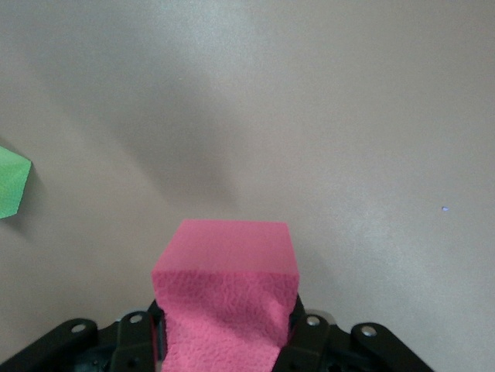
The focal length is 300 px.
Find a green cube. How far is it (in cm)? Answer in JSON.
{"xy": [11, 183], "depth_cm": 28.5}
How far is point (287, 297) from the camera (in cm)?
11.9
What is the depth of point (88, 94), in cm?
28.3
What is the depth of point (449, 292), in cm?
30.3
